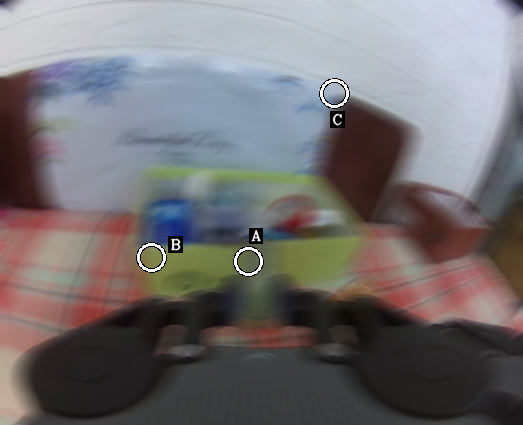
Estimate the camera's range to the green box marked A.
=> 152 millimeters
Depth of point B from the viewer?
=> 218 millimeters
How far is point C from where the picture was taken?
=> 341 millimeters
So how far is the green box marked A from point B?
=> 118 millimeters
